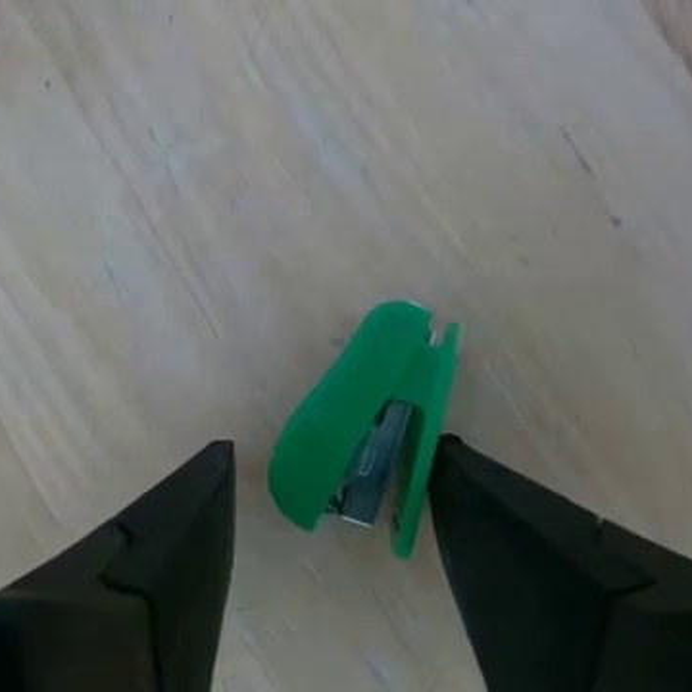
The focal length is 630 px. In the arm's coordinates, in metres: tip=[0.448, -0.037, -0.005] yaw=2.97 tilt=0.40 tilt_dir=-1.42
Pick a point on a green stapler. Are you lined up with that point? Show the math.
Green stapler: at (368, 443)
Spot straight below the gripper: (330, 461)
Gap right in the image ≈ 0.006 m
Gap up in the image ≈ 0.005 m
Image right, in the arm's axes = (cos(yaw), sin(yaw)) = (cos(2.97), sin(2.97)) = (-0.985, 0.171)
Image up, in the arm's axes = (-sin(yaw), cos(yaw)) = (-0.171, -0.985)
Move = gap right * image right + gap up * image up = 0.006 * (-0.985, 0.171) + 0.005 * (-0.171, -0.985) = (-0.007, -0.004) m
Target = tip + move = (0.448, -0.037) + (-0.007, -0.004) = (0.441, -0.041) m
Length of the move = sqrt((-0.007)^2 + (-0.004)^2) = 0.008 m
Lined up (within 0.02 m)? 0.008 < 0.02, so yes
